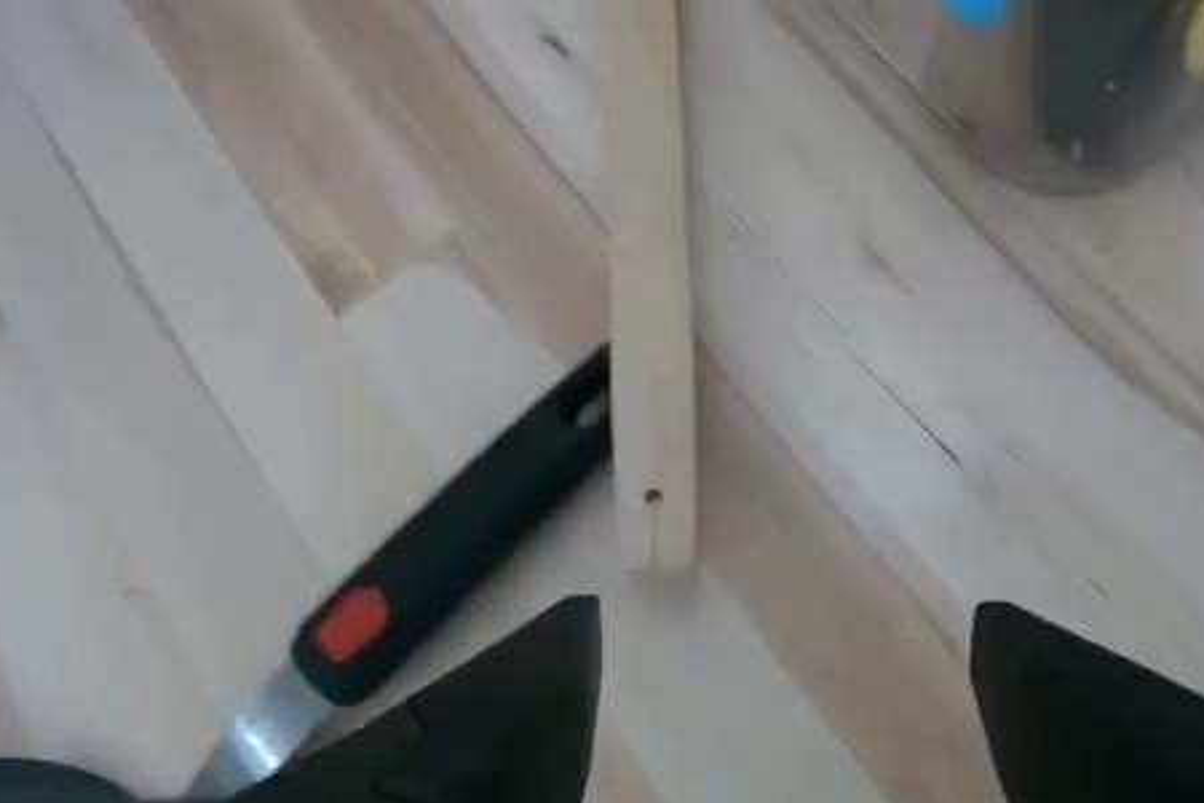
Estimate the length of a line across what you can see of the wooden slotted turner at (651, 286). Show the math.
Actual size ≈ 2.1 cm
Endpoints: (610, 288), (690, 286)
Size in the image = sqrt((690 - 610)^2 + (288 - 286)^2) = 80 px
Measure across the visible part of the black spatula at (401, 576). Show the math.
Actual size ≈ 2.5 cm
Endpoints: (375, 550), (445, 620)
Size in the image = sqrt((445 - 375)^2 + (620 - 550)^2) = 99 px
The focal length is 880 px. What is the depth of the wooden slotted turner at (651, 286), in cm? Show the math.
Depth = focal length * actual size / size in the image = 880 * 2.1 / 80 = 23.1 cm
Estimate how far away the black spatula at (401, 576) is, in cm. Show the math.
Depth = focal length * actual size / size in the image = 880 * 2.5 / 99 = 22.2 cm
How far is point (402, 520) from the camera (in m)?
0.242
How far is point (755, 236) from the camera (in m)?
0.244
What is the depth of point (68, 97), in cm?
28.9
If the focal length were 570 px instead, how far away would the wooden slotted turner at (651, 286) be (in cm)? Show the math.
Depth = focal length * actual size / size in the image = 570 * 2.1 / 80 = 15.0 cm
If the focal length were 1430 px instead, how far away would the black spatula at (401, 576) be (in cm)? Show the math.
Depth = focal length * actual size / size in the image = 1430 * 2.5 / 99 = 36.1 cm
